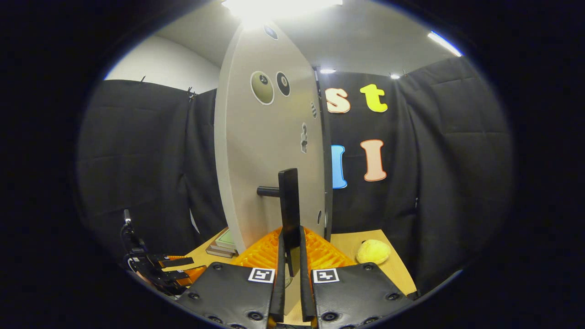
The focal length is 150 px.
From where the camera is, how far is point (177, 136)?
2.913ft

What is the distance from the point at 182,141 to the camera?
3.062 feet

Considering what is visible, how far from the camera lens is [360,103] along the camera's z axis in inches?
33.75

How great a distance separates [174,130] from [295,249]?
4.221 ft

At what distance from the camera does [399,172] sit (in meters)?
0.787

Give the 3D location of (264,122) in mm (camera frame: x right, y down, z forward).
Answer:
(-29, -53, 142)

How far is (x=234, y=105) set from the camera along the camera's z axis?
0.102 m

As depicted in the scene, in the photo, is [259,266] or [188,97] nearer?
[259,266]

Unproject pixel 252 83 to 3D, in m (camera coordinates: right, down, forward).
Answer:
(-0.041, -0.095, 0.119)

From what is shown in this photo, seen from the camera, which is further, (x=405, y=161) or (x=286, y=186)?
(x=405, y=161)

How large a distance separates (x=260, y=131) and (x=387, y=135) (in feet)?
3.251

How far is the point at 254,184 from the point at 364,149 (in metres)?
0.893

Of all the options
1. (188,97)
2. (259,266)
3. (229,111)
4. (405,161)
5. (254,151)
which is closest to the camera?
(259,266)

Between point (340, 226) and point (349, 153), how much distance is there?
55.4 centimetres

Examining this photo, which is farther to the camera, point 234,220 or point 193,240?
point 193,240

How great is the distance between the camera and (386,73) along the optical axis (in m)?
0.827

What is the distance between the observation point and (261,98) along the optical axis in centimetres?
13.5

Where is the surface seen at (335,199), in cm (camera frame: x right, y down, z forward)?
(26.4, 22.8, 87.5)

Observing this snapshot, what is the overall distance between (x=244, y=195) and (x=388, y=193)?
3.278ft

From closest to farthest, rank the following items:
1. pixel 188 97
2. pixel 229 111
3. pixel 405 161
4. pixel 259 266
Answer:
pixel 259 266 → pixel 229 111 → pixel 405 161 → pixel 188 97

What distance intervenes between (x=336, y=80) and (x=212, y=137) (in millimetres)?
1034

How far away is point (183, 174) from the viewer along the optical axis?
0.933 meters

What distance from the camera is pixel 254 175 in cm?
12.7
